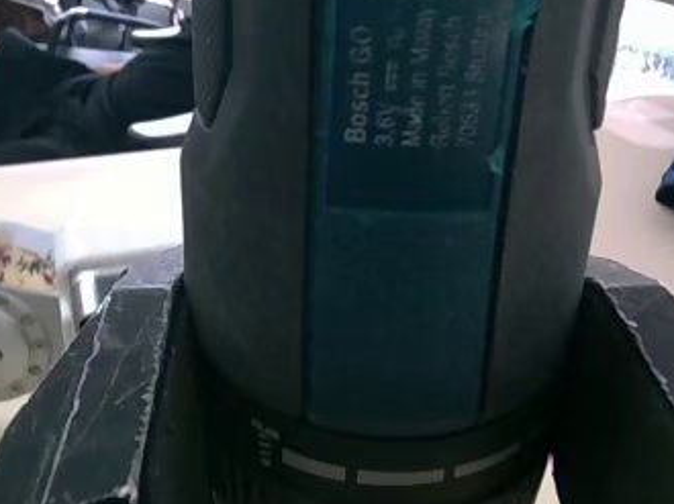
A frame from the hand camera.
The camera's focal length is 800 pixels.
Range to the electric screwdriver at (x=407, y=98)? 5.9 cm
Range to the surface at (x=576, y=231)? 6.9 cm
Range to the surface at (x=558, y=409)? 8.1 cm
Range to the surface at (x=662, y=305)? 7.4 cm
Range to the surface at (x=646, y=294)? 7.5 cm
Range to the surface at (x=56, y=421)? 6.3 cm
